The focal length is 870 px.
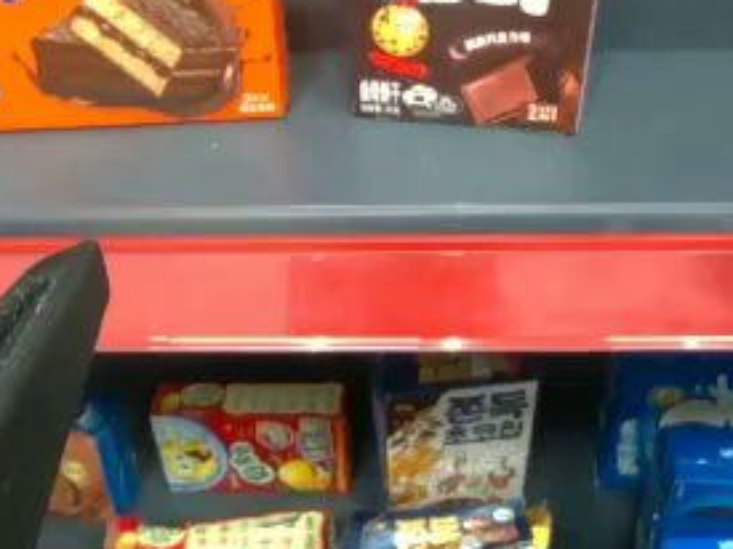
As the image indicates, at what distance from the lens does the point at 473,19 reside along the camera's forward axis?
0.324 metres

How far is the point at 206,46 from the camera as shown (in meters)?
0.336

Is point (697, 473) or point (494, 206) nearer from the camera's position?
point (494, 206)

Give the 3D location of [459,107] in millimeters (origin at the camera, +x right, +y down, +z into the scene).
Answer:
(36, -64, 347)

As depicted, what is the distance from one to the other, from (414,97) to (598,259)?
0.099 m

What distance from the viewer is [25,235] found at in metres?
0.315

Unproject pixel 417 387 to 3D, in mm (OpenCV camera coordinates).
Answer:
(32, 74, 571)

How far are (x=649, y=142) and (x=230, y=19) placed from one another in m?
0.164

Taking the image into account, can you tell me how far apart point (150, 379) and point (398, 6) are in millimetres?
429

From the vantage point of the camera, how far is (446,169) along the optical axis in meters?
0.328

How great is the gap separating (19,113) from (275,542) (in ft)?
1.065

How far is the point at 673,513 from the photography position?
0.550 m

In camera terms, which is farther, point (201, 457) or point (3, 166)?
point (201, 457)

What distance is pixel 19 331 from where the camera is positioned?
106mm

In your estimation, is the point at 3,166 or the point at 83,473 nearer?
the point at 3,166

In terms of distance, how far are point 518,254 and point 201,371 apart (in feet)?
1.379

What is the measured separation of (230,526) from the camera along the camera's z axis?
571 millimetres

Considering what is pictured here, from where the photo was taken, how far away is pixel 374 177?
12.80 inches

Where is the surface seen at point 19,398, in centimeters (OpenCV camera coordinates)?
(-3.8, 1.4, 9.7)

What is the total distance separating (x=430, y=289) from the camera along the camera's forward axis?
0.306 m

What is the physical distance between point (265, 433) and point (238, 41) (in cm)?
36.0
